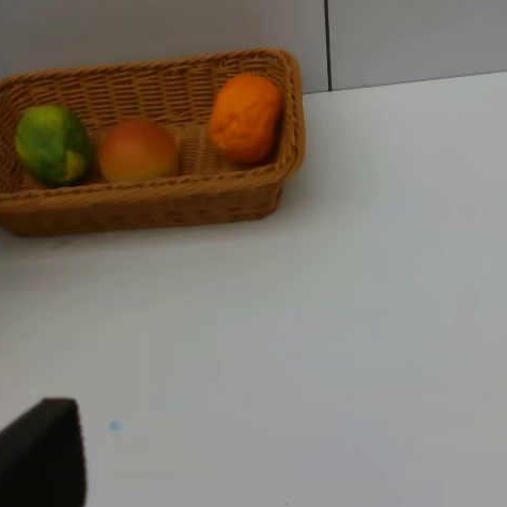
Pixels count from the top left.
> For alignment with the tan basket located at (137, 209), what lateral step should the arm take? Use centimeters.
left: 12.1 centimeters
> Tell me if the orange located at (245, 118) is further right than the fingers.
no
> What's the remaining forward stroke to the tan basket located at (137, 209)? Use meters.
0.397 meters
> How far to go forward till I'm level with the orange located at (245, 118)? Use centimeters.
43.4 centimeters
